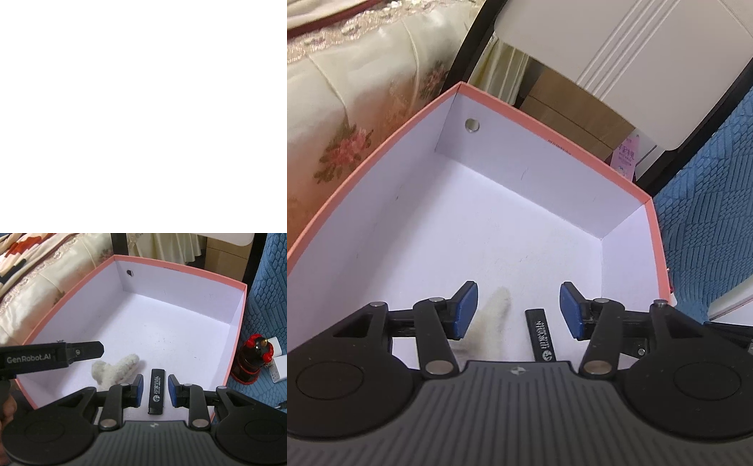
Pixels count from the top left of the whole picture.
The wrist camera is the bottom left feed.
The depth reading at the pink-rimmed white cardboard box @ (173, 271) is 11 in.
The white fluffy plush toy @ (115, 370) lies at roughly 11 in from the camera.
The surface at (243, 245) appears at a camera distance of 7 in.
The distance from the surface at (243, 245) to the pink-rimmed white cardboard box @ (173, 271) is 6 in.
